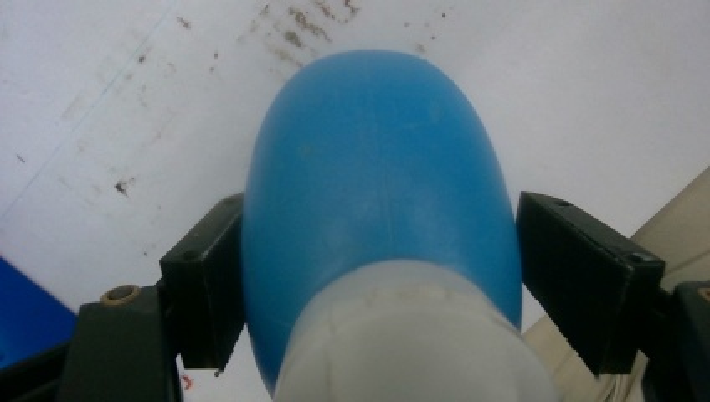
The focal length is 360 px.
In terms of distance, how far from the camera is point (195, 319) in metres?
0.07

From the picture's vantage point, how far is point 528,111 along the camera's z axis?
218 millimetres

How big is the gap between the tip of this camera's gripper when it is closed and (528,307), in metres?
0.18

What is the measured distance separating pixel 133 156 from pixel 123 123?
0.02 m

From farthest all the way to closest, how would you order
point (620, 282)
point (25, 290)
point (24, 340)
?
point (25, 290) → point (24, 340) → point (620, 282)

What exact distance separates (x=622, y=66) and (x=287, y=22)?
198mm

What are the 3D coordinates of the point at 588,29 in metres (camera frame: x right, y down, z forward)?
(0.136, -0.100, 0.210)

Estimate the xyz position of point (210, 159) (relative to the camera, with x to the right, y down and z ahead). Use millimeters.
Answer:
(-86, -25, 216)

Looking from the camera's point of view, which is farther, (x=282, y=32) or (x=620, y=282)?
(x=282, y=32)

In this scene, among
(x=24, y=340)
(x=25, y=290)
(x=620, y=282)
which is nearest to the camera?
(x=620, y=282)

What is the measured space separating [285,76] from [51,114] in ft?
0.45

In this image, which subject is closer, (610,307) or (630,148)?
(610,307)

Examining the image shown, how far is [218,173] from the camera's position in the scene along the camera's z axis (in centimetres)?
21.7

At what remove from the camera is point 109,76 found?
0.20 meters

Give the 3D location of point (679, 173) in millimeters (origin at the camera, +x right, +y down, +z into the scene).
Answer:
(206, -18, 230)

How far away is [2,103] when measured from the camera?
0.20m

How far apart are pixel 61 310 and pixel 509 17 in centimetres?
32.3

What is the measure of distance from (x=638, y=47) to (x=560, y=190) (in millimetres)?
93

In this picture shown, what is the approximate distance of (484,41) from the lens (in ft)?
0.69

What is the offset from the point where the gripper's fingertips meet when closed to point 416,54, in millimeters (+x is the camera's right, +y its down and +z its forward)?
(25, -92, 95)

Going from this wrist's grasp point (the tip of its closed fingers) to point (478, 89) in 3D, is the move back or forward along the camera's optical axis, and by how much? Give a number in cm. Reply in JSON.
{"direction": "forward", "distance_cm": 10.1}

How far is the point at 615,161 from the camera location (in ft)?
0.74

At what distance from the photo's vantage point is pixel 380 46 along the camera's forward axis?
207mm

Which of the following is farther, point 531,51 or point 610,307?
point 531,51

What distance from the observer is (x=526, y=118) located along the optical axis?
0.717 ft

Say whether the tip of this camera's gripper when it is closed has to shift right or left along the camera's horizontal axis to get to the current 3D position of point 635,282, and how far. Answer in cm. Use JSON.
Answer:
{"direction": "right", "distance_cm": 4.2}

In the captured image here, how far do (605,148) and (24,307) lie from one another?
14.19 inches
